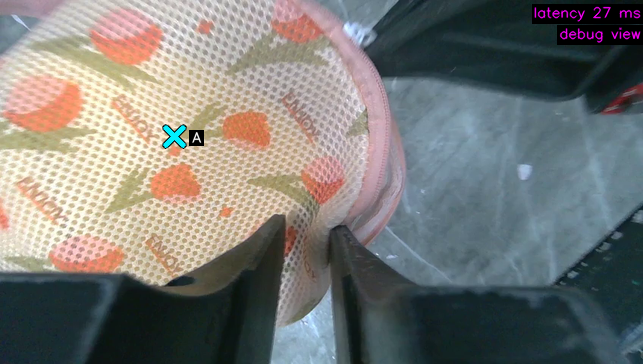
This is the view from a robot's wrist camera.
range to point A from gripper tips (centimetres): 7
